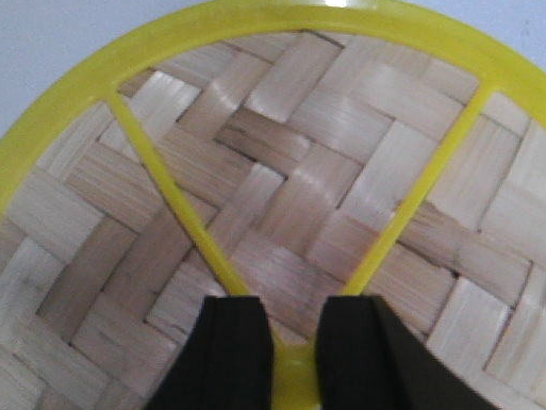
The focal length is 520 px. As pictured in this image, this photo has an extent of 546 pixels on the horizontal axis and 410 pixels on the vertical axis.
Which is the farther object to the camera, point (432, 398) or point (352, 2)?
point (352, 2)

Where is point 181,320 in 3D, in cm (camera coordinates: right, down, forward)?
(-2.4, 3.0, 13.7)

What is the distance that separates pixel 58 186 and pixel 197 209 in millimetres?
42

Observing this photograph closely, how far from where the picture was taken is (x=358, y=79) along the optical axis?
16.0 centimetres

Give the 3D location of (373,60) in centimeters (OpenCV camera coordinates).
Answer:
(3.1, -4.5, 16.3)

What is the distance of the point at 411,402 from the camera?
0.079m

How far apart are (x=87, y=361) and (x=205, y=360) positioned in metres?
0.060

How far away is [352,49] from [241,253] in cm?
7.5

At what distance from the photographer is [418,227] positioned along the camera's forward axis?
14.3 centimetres

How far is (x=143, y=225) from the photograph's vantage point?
145 millimetres

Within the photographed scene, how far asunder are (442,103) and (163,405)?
4.65 inches

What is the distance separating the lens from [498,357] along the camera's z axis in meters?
0.135

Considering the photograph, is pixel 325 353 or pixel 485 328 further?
pixel 485 328

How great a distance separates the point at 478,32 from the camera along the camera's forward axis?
0.164m

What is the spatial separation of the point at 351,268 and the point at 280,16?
0.280ft

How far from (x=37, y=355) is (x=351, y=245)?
89 mm

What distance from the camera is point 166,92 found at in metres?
0.161

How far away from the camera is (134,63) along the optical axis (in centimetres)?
16.5

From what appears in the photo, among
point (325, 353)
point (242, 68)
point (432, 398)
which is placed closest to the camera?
point (432, 398)

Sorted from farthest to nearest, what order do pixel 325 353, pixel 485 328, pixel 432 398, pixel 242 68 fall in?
pixel 242 68
pixel 485 328
pixel 325 353
pixel 432 398

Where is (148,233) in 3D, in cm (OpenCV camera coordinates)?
(-3.4, 0.8, 14.4)

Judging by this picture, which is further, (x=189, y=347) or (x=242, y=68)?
(x=242, y=68)

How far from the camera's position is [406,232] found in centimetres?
14.2
